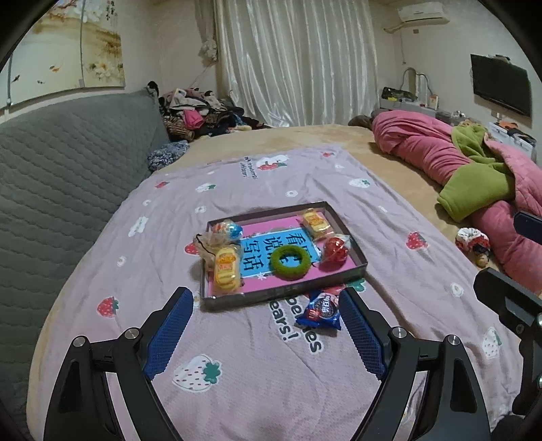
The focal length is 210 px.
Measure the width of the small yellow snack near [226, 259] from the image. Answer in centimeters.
4.3 centimeters.
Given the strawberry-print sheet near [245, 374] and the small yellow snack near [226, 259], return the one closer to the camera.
The strawberry-print sheet.
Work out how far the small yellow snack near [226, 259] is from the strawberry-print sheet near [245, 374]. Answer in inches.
7.6 inches.
